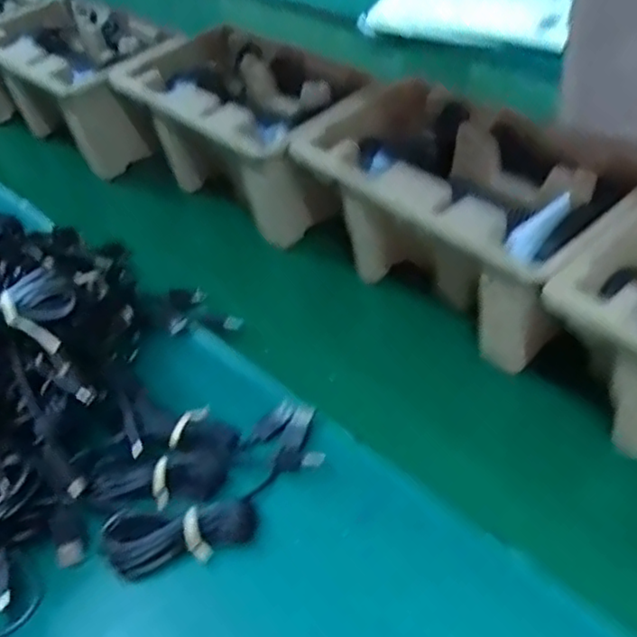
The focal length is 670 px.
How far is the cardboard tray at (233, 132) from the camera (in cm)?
61.6
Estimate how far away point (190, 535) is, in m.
0.38
